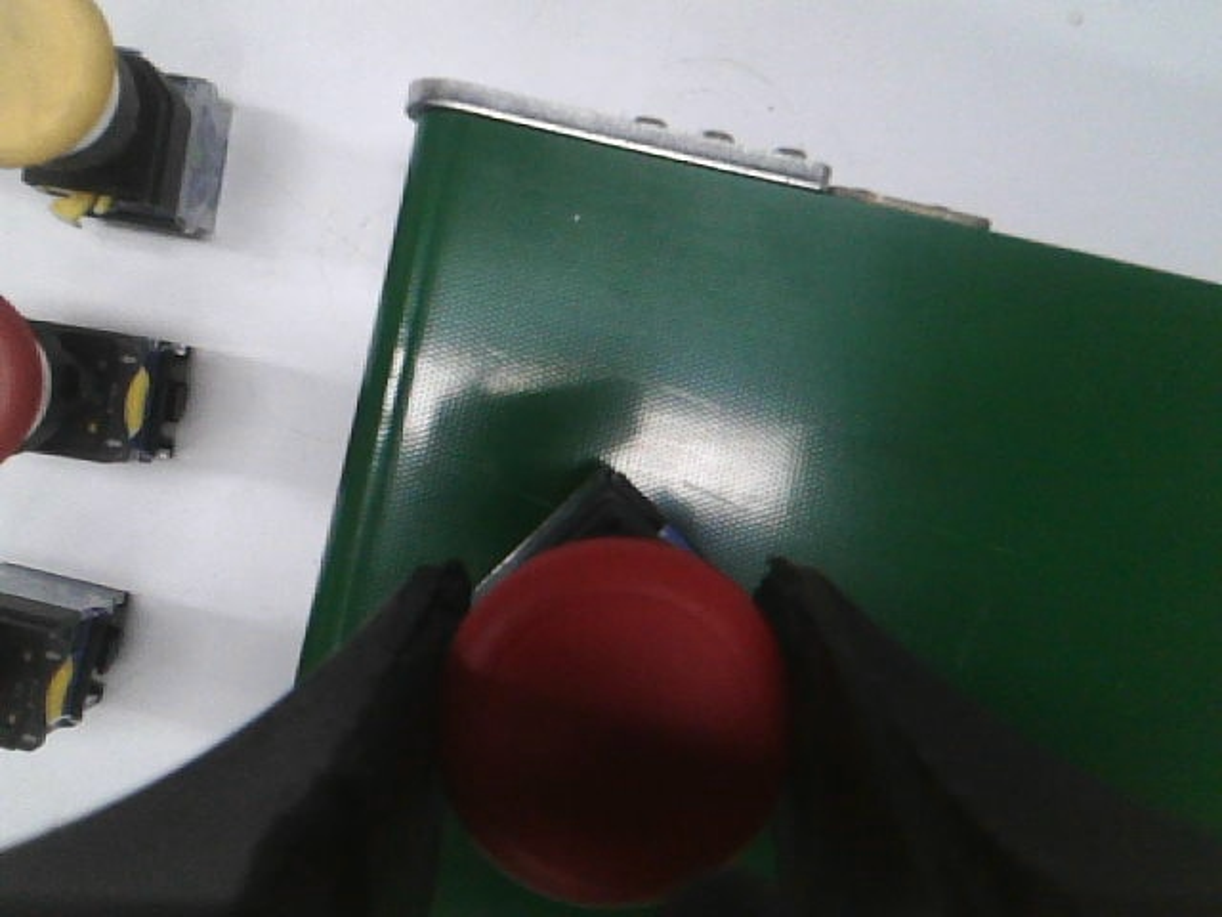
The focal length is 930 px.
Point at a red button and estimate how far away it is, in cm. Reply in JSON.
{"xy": [613, 698], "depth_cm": 10.2}
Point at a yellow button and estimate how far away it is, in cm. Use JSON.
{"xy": [58, 48], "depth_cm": 16.6}
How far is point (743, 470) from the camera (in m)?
0.178
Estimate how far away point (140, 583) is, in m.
0.237
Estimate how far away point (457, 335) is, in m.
0.176
